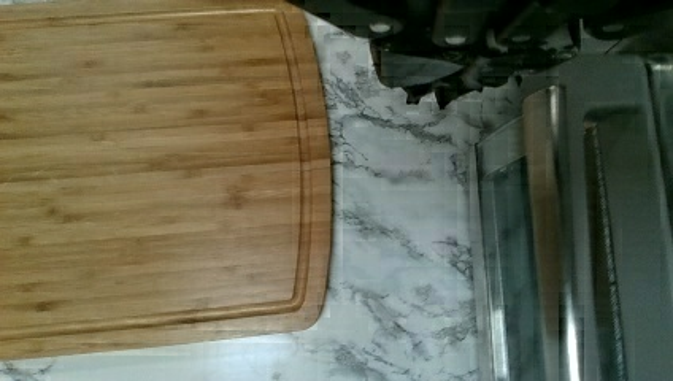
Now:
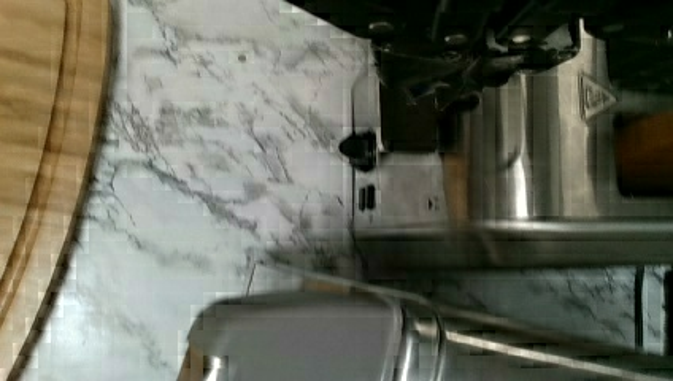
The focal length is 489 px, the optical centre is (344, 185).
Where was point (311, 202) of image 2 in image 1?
[487, 110]
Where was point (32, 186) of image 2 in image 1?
[298, 146]
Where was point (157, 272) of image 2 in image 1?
[394, 189]
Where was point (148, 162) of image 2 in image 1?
[360, 114]
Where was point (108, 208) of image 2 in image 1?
[346, 153]
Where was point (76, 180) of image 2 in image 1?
[322, 134]
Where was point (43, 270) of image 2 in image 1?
[324, 201]
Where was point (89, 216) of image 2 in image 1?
[336, 162]
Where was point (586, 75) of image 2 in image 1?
out of view
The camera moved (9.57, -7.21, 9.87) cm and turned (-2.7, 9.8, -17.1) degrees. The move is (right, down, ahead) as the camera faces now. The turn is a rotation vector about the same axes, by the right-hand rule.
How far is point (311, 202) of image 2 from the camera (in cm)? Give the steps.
In image 1: (487, 110)
Lens distortion: small
Corrected for the turn = (487, 110) rotated by (2.7, -9.8, 17.1) degrees = (420, 122)
Disparity in x = 420 - 311 = 109 px
Pixels from centre = 420 - 344 = 76 px
Depth = (focal length * move right - pixels from centre * move ahead) / disparity = (489 * 9.57 - 76 * 9.87) / 109 = (4679.73 - 750.12) / 109 = 3929.61 / 109 = 36.1 cm
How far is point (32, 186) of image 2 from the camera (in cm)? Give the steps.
In image 1: (298, 146)
Lens distortion: small
Corrected for the turn = (298, 146) rotated by (2.7, -9.8, 17.1) degrees = (230, 97)
Disparity in x = 230 - 32 = 198 px
Pixels from centre = 230 - 344 = -114 px
Depth = (focal length * move right - pixels from centre * move ahead) / disparity = (489 * 9.57 - (-114) * 9.87) / 198 = (4679.73 - (-1125.18)) / 198 = 5804.91 / 198 = 29.3 cm
